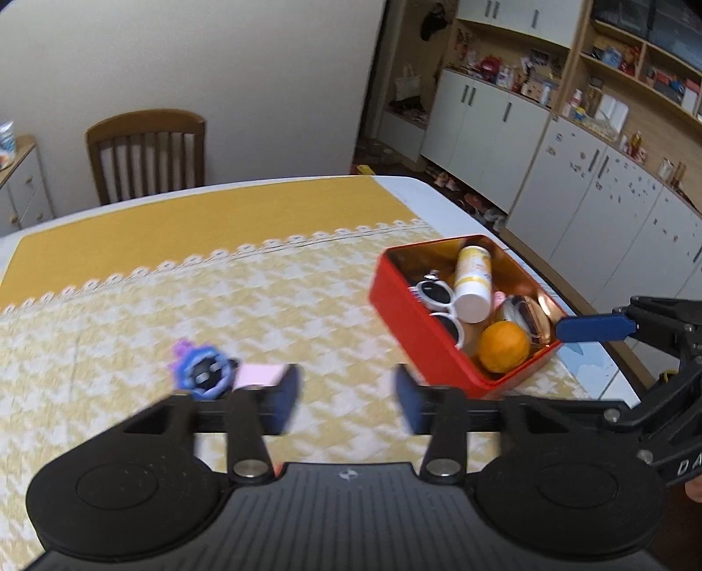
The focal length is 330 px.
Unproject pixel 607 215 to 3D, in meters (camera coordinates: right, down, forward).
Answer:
(1.444, -0.434, 1.370)

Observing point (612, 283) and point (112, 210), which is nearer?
point (112, 210)

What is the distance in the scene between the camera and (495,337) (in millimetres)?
291

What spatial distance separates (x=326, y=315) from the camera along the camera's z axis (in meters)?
0.34

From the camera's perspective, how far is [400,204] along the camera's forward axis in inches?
21.82

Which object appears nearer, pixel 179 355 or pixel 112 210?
pixel 179 355

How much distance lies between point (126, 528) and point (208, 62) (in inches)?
46.31

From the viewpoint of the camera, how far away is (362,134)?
2.99m

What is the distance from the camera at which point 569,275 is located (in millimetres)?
1684

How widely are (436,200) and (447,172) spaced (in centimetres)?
209.1

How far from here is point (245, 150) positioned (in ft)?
3.63

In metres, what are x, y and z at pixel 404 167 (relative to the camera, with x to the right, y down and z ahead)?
(0.500, -1.101, 2.717)

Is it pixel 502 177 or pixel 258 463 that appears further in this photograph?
pixel 502 177

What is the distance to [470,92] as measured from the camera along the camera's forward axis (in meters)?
1.91

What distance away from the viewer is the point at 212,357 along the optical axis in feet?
0.77

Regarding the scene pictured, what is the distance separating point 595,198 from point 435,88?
1696mm

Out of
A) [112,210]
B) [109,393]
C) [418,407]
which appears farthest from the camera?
[112,210]

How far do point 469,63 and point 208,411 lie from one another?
2879 millimetres

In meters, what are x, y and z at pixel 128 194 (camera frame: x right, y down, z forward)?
(-0.770, -0.346, 0.930)

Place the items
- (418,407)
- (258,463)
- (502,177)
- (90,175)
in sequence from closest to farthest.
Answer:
(258,463)
(418,407)
(90,175)
(502,177)

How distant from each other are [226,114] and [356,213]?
81.1 centimetres

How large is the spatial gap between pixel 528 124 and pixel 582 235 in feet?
2.50

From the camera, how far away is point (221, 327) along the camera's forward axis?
30.8 cm
